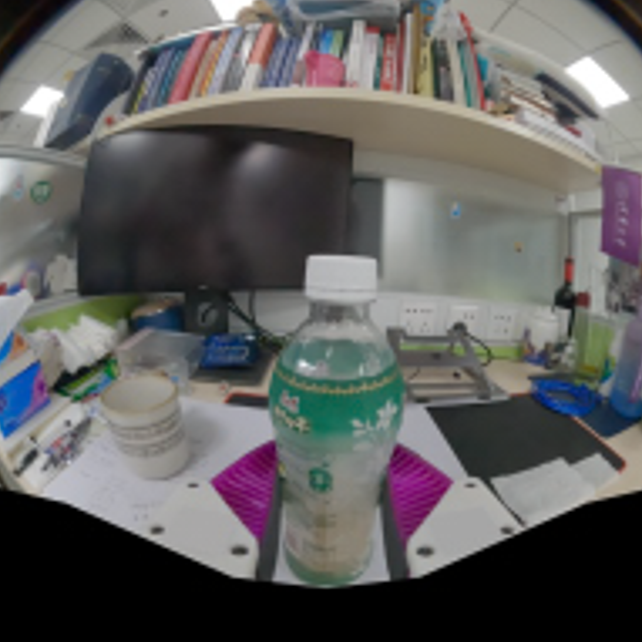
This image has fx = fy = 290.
### between the dark monitor at <213, 210> and the point at <489, 411> which is further from camera
The dark monitor at <213, 210>

### Between the dark monitor at <213, 210> and the point at <280, 263>, what's the distance in m?
0.165 m

### i need the depth for the point at <112, 206>
Report lengths in m.
0.417 m

### From this vantage point, how far off is the point at <310, 78> in m?
0.348 m

### what depth is the point at <89, 314> at
Report lengths in m.
0.460 m

### Depth reading at the point at <357, 196> in m?
0.635 m

